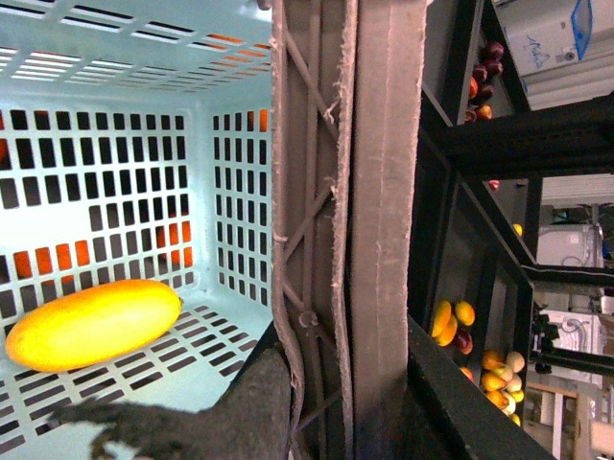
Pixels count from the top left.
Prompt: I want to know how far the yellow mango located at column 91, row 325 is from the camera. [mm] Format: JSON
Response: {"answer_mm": 281}

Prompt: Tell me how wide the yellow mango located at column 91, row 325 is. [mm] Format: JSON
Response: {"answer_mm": 57}

